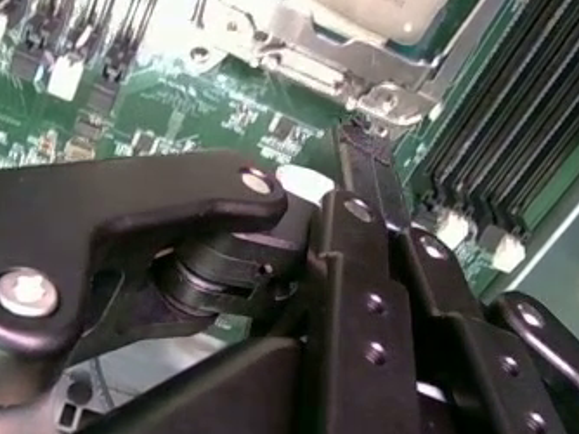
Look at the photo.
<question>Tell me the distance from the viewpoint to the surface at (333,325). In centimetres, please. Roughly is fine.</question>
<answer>It's roughly 9 centimeters from the lens.</answer>
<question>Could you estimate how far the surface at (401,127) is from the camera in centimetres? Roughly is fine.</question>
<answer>Roughly 20 centimeters.</answer>
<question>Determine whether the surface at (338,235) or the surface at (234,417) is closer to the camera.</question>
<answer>Pretty sure it's the surface at (234,417).</answer>
